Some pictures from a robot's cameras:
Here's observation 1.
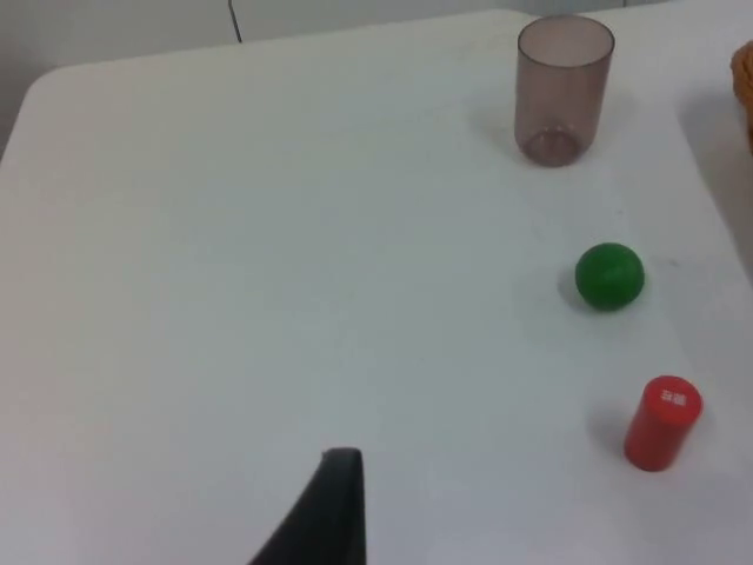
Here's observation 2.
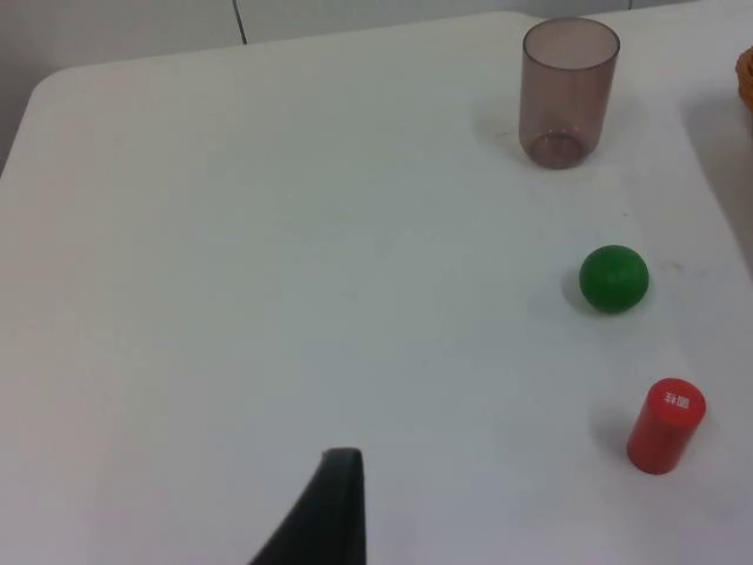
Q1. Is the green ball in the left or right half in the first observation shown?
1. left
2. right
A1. 2. right

